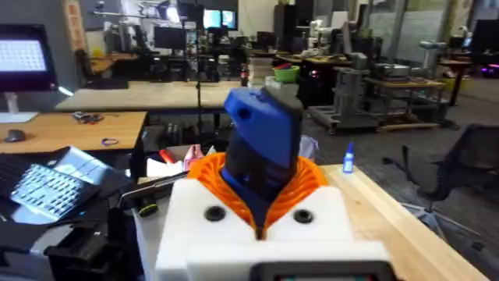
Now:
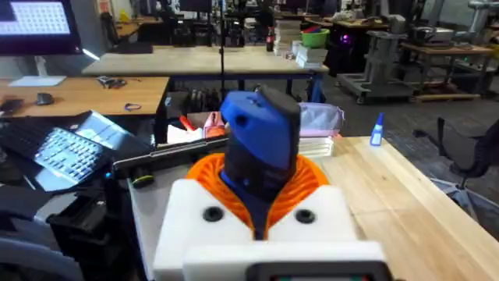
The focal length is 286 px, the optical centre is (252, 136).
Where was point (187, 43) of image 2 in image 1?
[163, 78]
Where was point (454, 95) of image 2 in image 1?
[416, 125]
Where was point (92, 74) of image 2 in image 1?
[66, 110]
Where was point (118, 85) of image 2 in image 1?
[94, 120]
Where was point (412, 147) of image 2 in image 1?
[381, 174]
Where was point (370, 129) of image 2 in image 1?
[342, 158]
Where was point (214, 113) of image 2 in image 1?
[194, 146]
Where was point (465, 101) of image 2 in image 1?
[426, 129]
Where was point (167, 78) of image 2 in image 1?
[144, 112]
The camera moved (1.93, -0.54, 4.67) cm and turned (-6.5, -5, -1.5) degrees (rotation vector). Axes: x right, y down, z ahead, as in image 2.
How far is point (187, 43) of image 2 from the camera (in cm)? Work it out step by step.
Same point in image 1: (163, 78)
Lens distortion: small
Corrected for the turn = (163, 78) rotated by (6.5, 5, 1.5) degrees = (189, 43)
Disparity in x = 189 - 187 = 2 px, too small to triangulate
Estimated depth ~ 305.4 cm
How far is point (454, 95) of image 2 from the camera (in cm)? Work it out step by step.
Same point in image 1: (416, 125)
Lens distortion: small
Corrected for the turn = (416, 125) rotated by (6.5, 5, 1.5) degrees = (454, 96)
Disparity in y = 96 - 95 = 1 px, too small to triangulate
Estimated depth ~ 368.7 cm
